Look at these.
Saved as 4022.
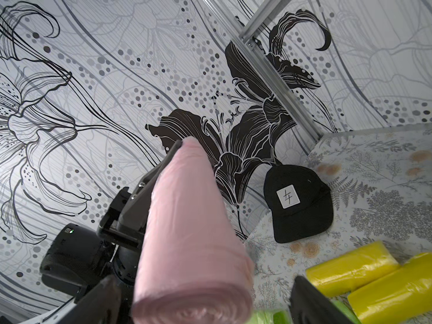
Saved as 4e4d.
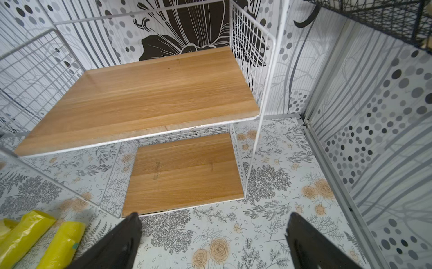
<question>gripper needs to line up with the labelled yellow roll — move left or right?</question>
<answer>left</answer>
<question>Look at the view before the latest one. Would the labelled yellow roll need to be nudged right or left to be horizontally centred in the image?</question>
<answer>left</answer>
